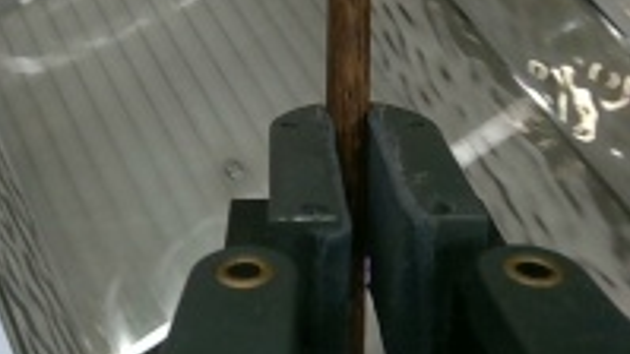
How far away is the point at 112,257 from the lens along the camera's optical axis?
0.825 ft

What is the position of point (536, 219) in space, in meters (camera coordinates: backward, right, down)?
(-0.229, 0.072, 0.013)

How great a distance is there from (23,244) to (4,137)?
67 mm

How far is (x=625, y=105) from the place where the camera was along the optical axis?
0.216 metres

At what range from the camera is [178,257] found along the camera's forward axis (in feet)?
0.827

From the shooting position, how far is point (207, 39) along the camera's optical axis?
285 millimetres

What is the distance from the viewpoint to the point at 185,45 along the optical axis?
0.284 meters

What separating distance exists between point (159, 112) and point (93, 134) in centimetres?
2.7

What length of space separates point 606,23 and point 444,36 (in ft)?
0.158

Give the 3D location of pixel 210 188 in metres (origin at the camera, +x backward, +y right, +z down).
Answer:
(-0.262, -0.040, 0.004)

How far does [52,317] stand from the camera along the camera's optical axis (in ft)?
0.700

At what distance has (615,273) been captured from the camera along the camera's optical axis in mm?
203

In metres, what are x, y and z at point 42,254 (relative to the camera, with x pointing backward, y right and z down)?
(-0.248, -0.099, 0.028)

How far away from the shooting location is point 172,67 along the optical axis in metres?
0.280

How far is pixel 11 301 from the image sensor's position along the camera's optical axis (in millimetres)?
175

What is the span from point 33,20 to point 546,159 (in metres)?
0.216

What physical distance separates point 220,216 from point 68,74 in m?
0.090
